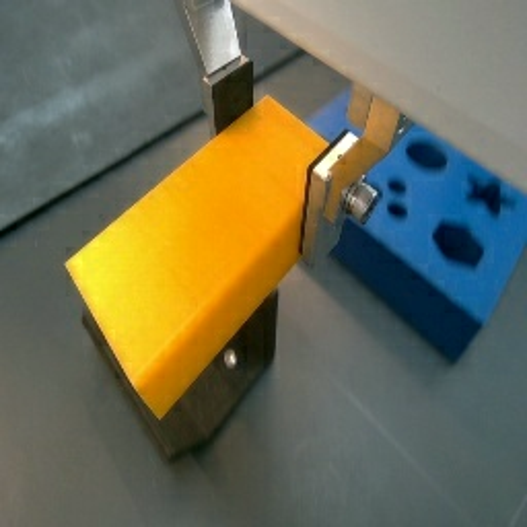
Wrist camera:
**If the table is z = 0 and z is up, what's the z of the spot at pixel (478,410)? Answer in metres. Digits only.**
0.000

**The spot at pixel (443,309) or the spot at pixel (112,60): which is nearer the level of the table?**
spot at pixel (443,309)

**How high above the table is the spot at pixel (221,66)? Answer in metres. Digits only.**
0.189

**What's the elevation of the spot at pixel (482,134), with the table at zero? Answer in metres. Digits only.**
0.219

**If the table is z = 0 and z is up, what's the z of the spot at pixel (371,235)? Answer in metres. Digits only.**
0.048

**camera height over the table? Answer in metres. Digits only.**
0.253

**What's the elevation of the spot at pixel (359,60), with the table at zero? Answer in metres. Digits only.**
0.219

